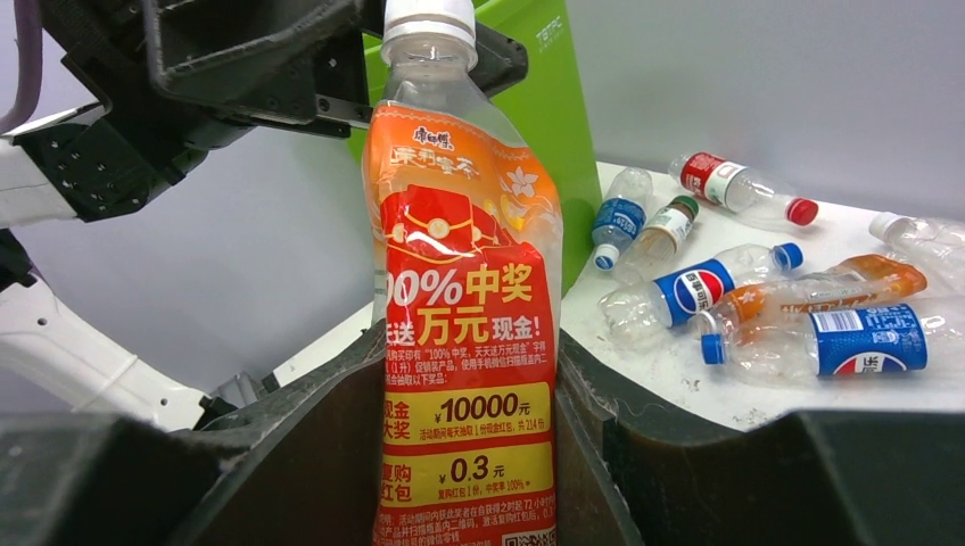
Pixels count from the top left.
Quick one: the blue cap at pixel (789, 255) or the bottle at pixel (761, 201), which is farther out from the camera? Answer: I think the bottle.
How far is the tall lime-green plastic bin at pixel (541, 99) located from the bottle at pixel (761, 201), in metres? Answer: Straight line: 0.33 metres.
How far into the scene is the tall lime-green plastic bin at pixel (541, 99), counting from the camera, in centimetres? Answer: Somewhere near 58 centimetres.
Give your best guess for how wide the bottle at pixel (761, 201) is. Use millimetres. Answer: Probably around 60 millimetres.
